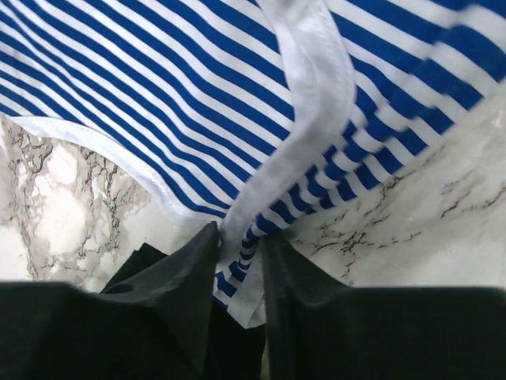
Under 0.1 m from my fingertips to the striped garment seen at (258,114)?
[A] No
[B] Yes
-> [B]
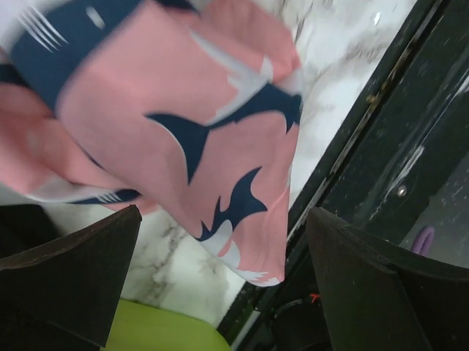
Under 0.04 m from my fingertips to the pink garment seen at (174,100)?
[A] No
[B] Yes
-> [A]
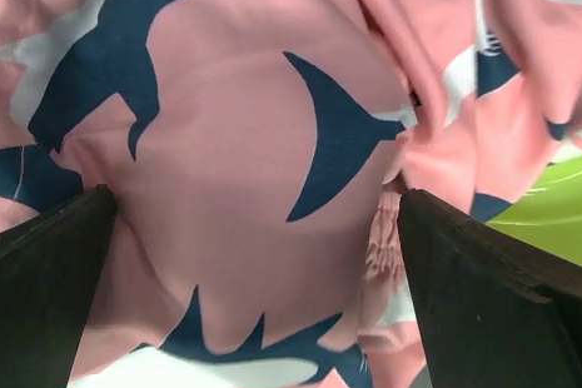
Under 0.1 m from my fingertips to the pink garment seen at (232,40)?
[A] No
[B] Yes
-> [B]
